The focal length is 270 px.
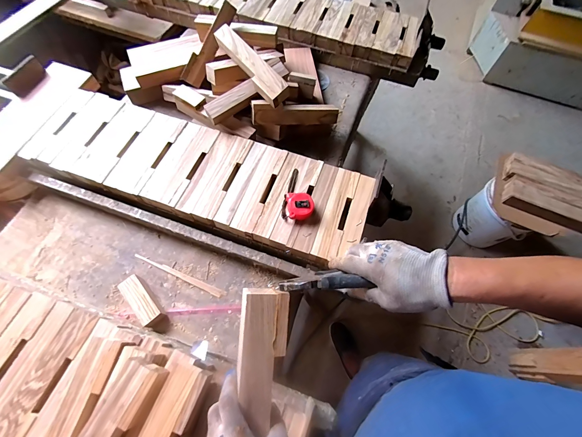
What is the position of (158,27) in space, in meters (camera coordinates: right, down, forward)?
(-0.573, -0.821, 1.176)

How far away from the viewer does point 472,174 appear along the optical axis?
1.695 m

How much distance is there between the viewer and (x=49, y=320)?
1.767ft

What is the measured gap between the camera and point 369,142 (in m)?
1.807

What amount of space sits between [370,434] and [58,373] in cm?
55.6

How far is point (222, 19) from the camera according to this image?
77.6 centimetres

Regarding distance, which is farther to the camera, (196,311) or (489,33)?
(489,33)

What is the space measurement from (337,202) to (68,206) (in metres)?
0.723

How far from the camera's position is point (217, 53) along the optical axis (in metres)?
0.811

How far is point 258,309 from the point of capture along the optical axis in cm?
35.4

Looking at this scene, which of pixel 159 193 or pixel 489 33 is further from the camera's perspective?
pixel 489 33

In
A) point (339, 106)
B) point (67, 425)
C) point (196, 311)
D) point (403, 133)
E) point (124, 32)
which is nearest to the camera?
point (67, 425)

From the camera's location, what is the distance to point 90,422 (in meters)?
0.407

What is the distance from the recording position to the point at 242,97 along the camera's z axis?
0.722 meters

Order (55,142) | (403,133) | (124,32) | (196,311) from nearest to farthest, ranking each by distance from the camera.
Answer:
(196,311) → (55,142) → (124,32) → (403,133)

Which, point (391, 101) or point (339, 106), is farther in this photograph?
point (391, 101)

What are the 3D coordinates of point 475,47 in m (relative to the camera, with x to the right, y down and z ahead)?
(1.400, -1.298, 2.073)

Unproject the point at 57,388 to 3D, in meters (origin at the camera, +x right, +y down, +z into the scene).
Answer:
(-0.419, 0.306, 0.490)

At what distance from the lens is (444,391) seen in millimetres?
285

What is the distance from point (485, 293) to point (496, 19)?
2389 mm

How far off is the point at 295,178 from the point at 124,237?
472mm

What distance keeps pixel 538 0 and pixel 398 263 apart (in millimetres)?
2354

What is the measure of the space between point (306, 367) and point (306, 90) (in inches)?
44.96
